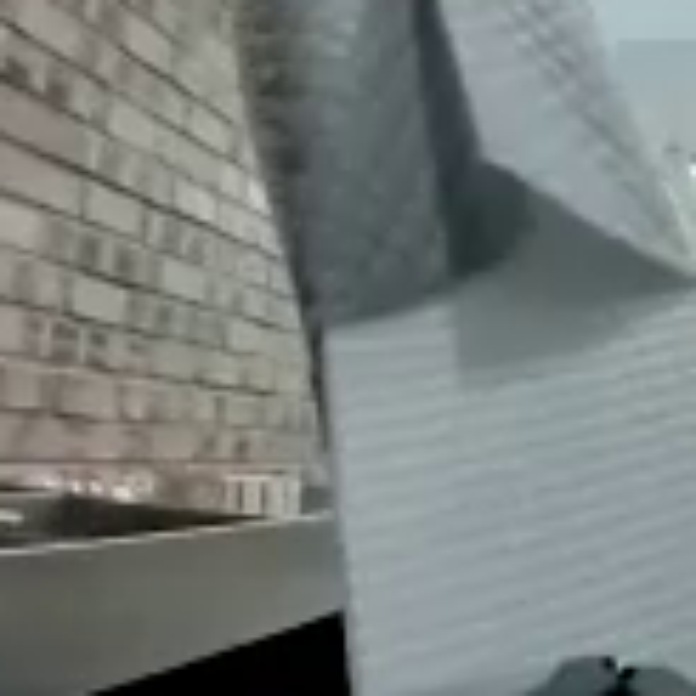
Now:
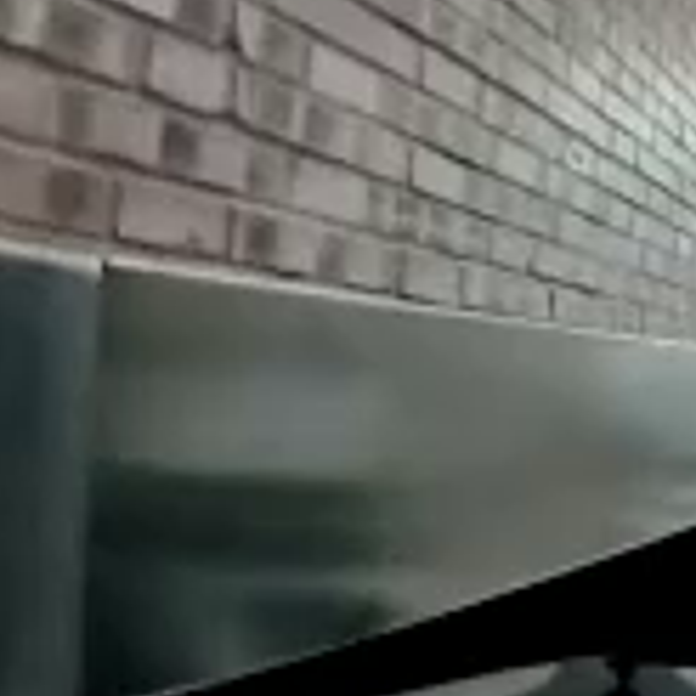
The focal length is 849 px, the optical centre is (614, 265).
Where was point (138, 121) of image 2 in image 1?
out of view
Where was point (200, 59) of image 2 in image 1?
out of view
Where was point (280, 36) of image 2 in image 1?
out of view
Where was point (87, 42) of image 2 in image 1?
out of view
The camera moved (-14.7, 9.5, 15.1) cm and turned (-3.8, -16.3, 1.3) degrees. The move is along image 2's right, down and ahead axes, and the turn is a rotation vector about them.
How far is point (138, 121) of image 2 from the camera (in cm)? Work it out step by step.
Same point in image 1: out of view, so can't triangulate
Depth by eye ≈ 62.8 cm
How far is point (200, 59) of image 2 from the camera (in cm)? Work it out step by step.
Same point in image 1: out of view, so can't triangulate
Depth by eye ≈ 68.3 cm
